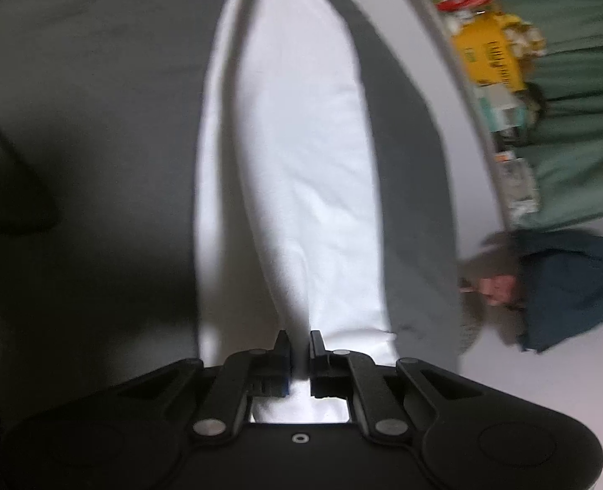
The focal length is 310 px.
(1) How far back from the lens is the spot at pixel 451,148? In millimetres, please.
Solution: I'd estimate 889 millimeters.
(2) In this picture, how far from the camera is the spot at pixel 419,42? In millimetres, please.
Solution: Its depth is about 578 millimeters.
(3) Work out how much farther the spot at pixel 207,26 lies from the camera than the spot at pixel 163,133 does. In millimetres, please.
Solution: About 35 millimeters.
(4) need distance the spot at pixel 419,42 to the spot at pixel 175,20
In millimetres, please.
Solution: About 626 millimeters, straight-line.
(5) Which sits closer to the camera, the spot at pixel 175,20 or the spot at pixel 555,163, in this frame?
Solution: Going with the spot at pixel 175,20.
